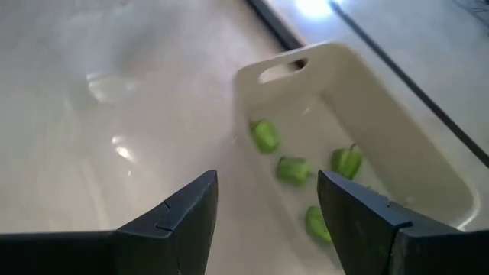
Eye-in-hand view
<question>Can you say whether moving the gripper left would take it away from the small green pepper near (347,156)? True or false?</question>
<answer>true</answer>
<question>To place the white basket near (331,109) at the small green pepper, would a person move it down or up in the picture?</question>
<answer>down</answer>
<question>Looking at this photo, which direction (right or left) should the gripper shift to avoid the white basket near (331,109)?</question>
<answer>left</answer>
